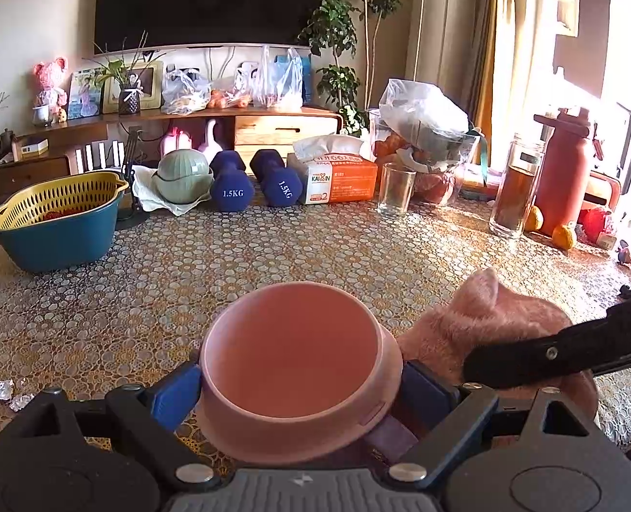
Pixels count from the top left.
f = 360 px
Find the red flask and give the pixel. It may not be in the frame, in which case answer "None".
=> 562,171
What depth does the camera see the jar at 512,190 at? Reply in plain English. It may not be in the frame, in which case answer "None".
=> That's 52.2 centimeters.
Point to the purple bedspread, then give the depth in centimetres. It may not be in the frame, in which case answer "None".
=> None
Can you tell how far the yellow strainer is from the camera? Reply in plain English. It may not be in the frame, in which case answer "None".
=> That's 29.9 centimeters.
Point to any towel. It may not be in the frame, in which case answer "None".
=> 499,316
